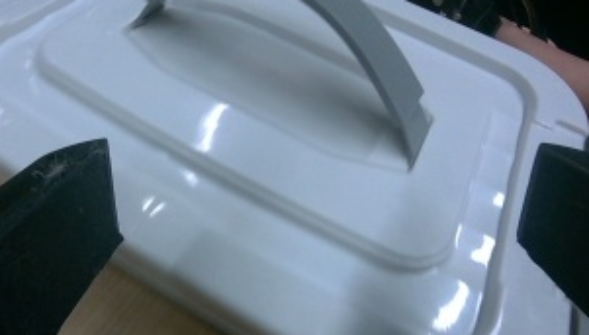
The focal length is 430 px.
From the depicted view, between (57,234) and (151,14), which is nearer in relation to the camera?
(57,234)

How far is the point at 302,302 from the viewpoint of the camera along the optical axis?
13.3cm

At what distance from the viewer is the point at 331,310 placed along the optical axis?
0.436ft

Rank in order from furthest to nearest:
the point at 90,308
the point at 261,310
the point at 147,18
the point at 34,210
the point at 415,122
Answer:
the point at 90,308 > the point at 147,18 > the point at 415,122 > the point at 261,310 > the point at 34,210

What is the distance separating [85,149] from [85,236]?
15 millimetres

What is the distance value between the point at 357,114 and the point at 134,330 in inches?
6.43

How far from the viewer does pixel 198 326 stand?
0.235m

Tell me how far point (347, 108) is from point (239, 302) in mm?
97

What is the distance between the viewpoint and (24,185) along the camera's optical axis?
0.214ft

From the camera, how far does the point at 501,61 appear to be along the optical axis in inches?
8.71

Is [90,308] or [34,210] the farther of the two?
[90,308]

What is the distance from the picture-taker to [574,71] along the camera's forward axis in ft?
1.032

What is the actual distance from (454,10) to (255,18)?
140 millimetres

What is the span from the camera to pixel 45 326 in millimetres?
66

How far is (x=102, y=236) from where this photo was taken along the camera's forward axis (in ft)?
0.261

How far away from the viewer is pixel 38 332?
0.212 ft

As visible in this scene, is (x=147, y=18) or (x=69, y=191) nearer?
(x=69, y=191)

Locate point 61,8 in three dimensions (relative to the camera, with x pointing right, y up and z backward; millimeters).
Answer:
(-111, 76, -194)

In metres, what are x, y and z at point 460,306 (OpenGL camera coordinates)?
(0.054, -0.045, -0.144)

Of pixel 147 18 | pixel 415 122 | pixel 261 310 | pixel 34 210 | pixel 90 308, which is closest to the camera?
pixel 34 210

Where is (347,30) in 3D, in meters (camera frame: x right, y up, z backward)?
(0.020, 0.052, -0.160)

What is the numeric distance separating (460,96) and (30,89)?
0.636 ft
